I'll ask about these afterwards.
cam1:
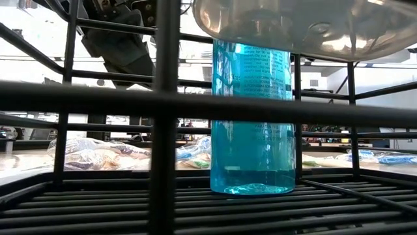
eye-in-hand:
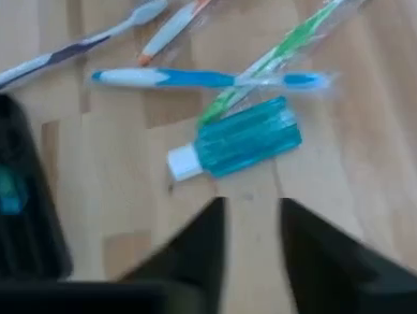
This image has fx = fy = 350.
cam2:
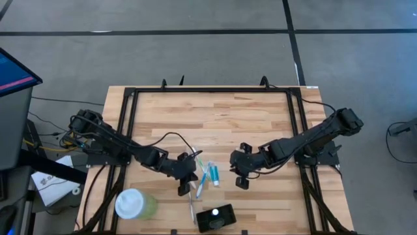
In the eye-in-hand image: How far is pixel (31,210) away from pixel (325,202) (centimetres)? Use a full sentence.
Pixel (31,210) and pixel (325,202) sit about 20.6cm from each other.
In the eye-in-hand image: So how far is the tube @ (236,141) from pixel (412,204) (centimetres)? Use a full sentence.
The estimated distance from pixel (412,204) to the tube @ (236,141) is 12.1cm.
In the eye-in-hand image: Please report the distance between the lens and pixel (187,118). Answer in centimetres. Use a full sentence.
Seen from the camera, pixel (187,118) lies at a depth of 26.5cm.
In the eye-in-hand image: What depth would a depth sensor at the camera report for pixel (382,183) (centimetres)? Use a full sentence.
The camera sees pixel (382,183) at a depth of 22.7cm.
